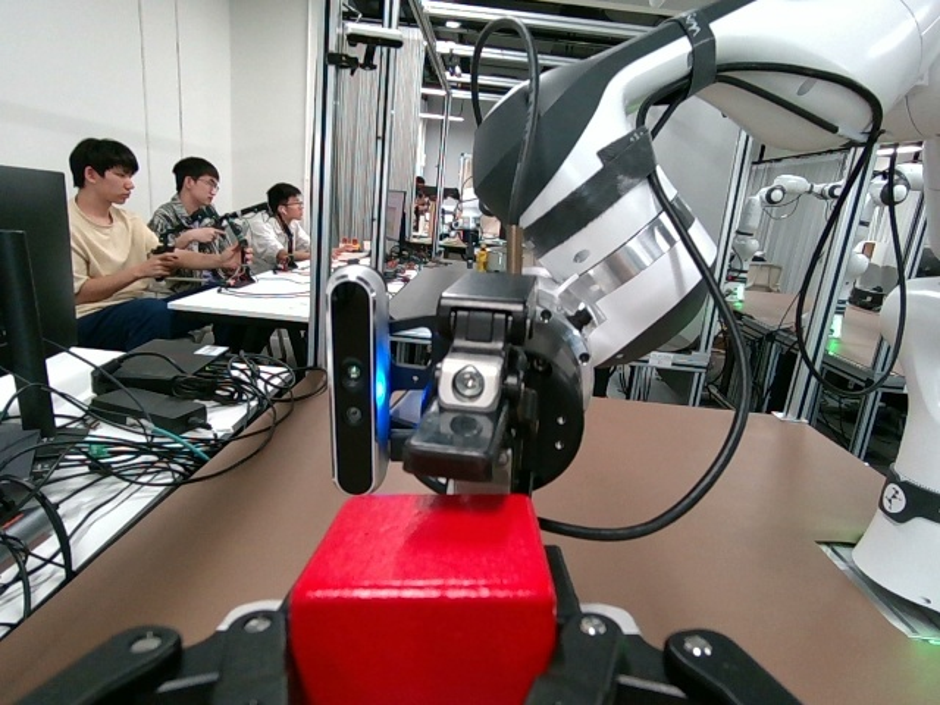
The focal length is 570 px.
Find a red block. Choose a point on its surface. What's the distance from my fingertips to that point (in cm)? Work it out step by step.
Where the fingertips would meet: at (438, 574), depth ~ 16.4 cm
Red block: at (422, 601), depth ~ 10.3 cm
Ahead = object depth - fingertip depth = 10.3 - 16.4 = -6.1 cm
Right of the fingertips ~ 0.1 cm
Down from the fingertips ~ -1.8 cm
Total distance = sqrt(ahead**2 + right**2 + down**2) = sqrt((-6.1)**2 + 0.1**2 + (-1.8)**2) = 6.4 cm
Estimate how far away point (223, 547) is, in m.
0.685
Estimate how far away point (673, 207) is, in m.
0.314
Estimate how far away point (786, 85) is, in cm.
35.3
